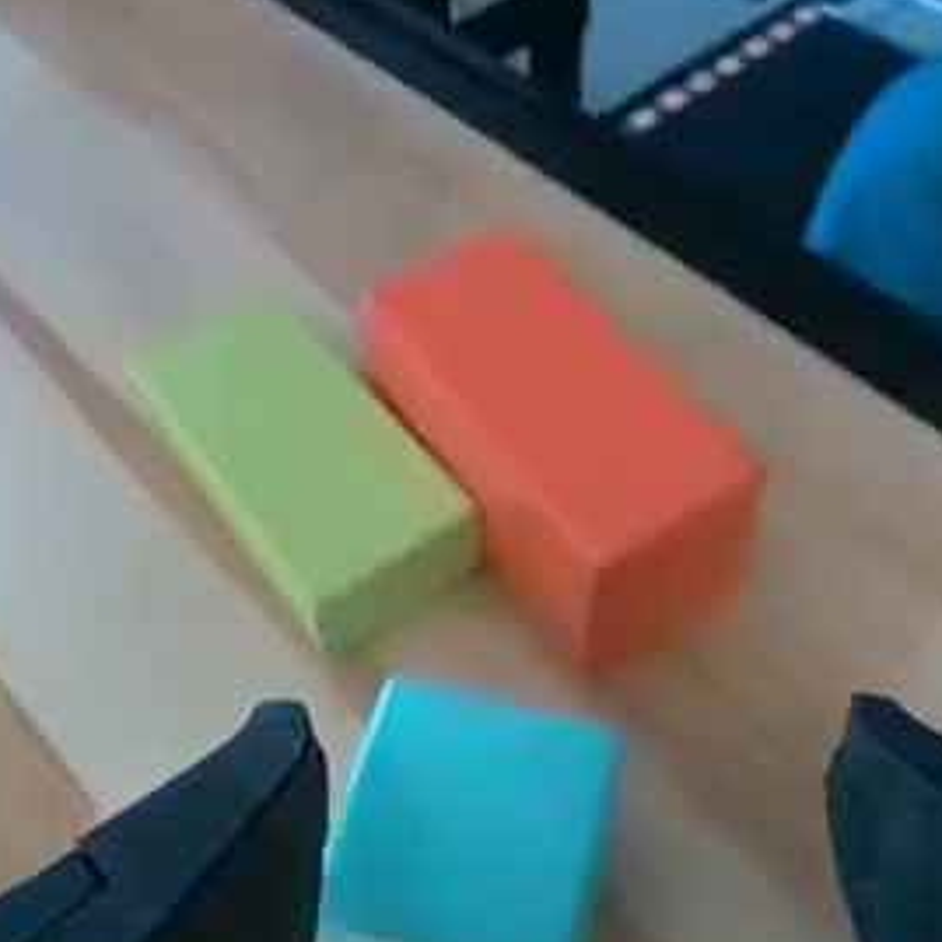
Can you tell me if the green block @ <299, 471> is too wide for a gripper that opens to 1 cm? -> yes
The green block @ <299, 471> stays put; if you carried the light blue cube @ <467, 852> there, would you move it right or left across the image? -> left
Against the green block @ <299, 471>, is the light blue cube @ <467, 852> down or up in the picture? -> down
